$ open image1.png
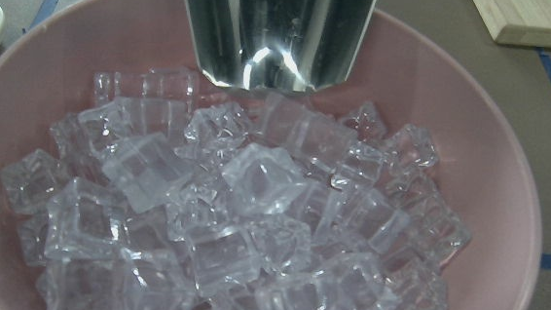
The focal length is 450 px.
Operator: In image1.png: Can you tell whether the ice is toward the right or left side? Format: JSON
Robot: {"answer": "left"}
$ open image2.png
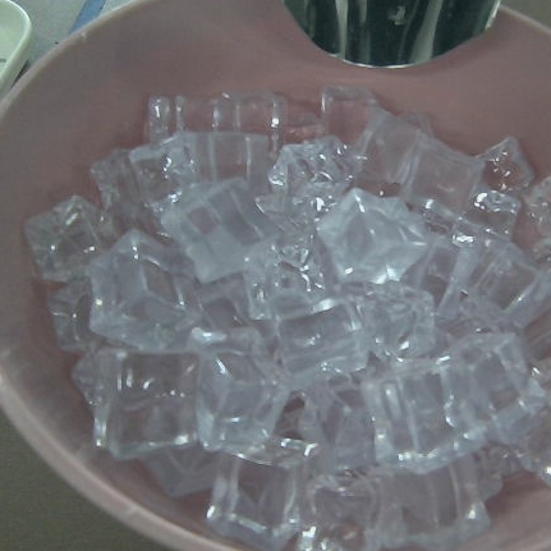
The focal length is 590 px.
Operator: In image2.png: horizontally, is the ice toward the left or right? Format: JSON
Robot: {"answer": "left"}
